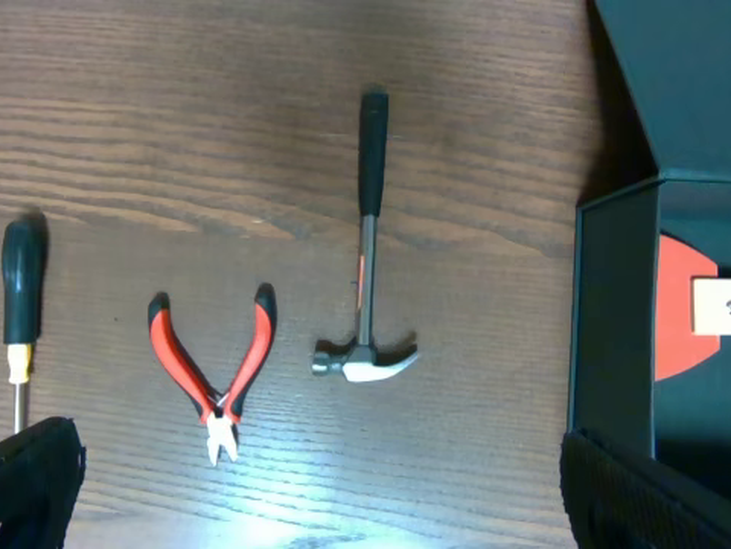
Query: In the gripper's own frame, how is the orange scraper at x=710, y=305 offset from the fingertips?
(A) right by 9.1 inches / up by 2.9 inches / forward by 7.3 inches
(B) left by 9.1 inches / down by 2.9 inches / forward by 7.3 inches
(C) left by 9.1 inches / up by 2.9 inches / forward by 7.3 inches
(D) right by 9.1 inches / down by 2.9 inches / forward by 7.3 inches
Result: D
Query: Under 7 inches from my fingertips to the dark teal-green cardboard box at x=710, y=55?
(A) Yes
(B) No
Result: B
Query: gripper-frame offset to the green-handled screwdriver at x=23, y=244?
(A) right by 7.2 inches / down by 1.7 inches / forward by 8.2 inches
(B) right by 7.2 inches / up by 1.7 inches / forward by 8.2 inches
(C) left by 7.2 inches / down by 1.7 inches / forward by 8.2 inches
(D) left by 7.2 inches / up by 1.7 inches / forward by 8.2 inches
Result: C
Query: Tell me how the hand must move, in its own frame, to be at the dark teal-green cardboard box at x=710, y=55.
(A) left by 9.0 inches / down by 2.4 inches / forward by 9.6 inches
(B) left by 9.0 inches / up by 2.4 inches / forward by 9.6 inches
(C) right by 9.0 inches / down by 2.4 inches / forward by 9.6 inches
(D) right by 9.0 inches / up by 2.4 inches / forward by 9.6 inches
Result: D
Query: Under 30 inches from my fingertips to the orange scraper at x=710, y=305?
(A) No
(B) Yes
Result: B
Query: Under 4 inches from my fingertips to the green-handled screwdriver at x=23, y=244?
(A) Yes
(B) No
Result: B
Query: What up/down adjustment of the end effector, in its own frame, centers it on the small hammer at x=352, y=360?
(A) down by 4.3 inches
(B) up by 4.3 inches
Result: A
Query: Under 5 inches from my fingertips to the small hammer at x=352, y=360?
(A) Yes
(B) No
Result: B
